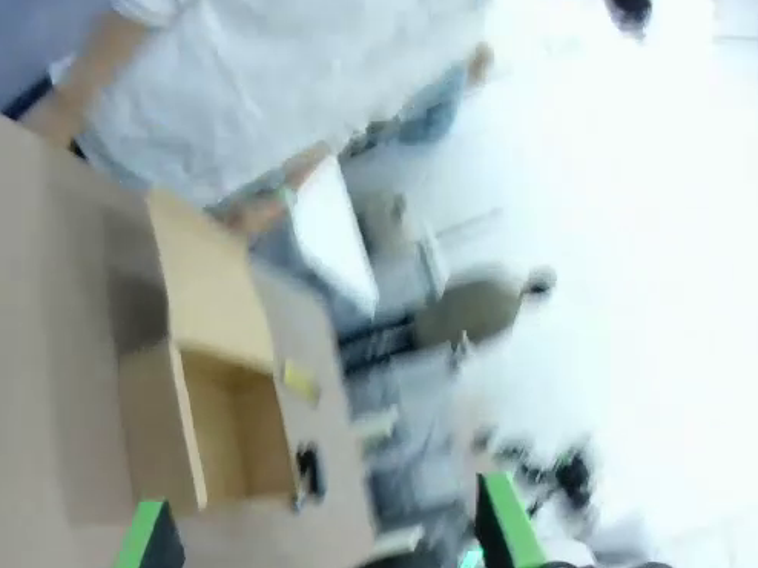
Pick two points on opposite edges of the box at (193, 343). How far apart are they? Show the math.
Physical size ≈ 40.9 cm
Opposite edges: (172, 197), (218, 504)
Apparent size = sqrt((218 - 172)^2 + (504 - 197)^2) = 310 px
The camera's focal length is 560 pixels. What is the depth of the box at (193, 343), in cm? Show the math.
Distance = focal length * physical size / apparent size = 560 * 40.9 / 310 = 73.9 cm
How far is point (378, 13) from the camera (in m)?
0.635
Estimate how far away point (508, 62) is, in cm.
437.9
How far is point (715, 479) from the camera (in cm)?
326.4
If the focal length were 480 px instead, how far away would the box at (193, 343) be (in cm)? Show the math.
Distance = focal length * physical size / apparent size = 480 * 40.9 / 310 = 63.3 cm
